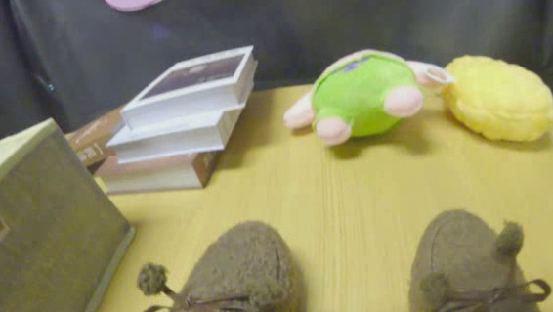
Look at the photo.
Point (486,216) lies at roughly 269 mm from the camera.
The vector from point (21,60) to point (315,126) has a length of 975 mm.
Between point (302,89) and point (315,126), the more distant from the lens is point (302,89).
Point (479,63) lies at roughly 394 mm from the camera.
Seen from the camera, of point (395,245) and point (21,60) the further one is point (21,60).
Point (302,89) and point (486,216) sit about 481 mm from each other.
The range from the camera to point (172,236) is 319 mm.
